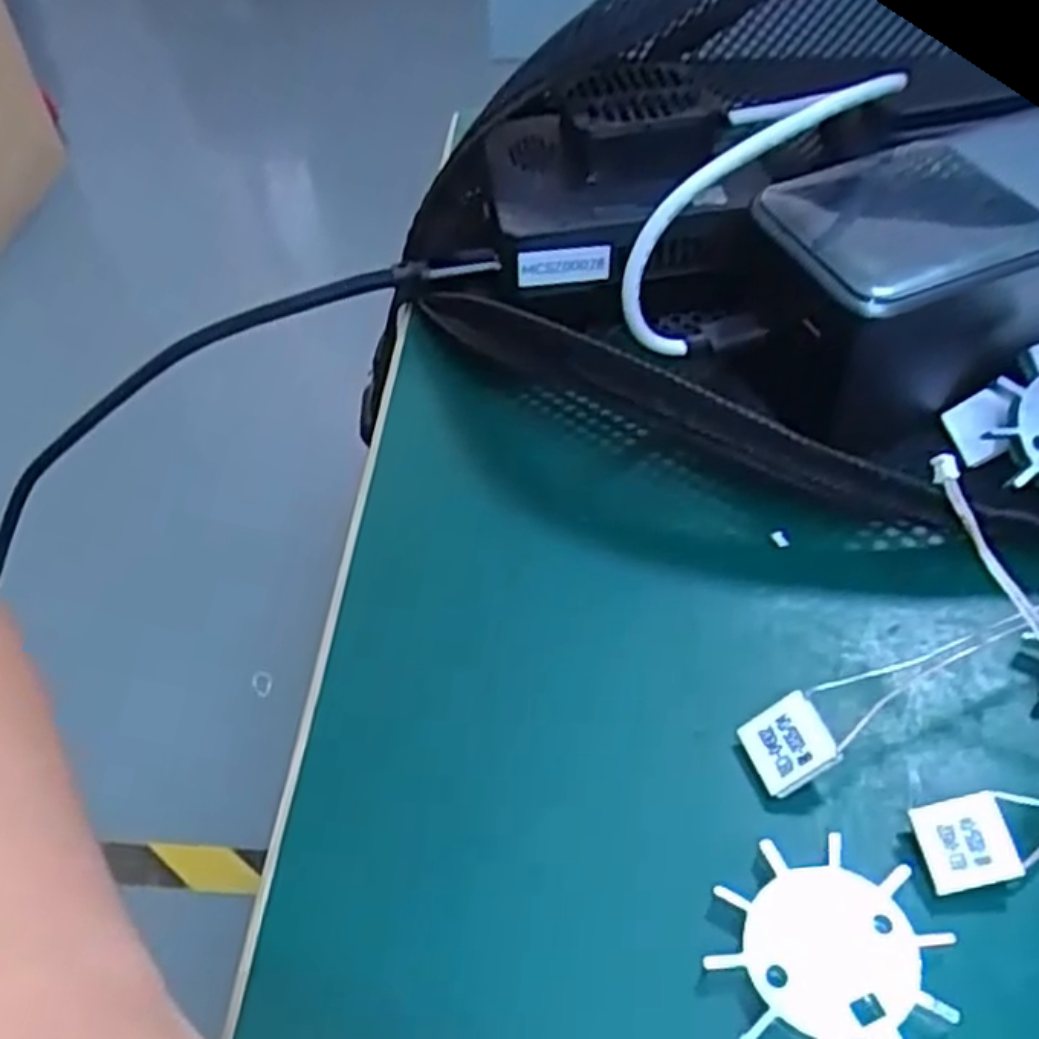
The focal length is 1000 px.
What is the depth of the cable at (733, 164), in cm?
23.4
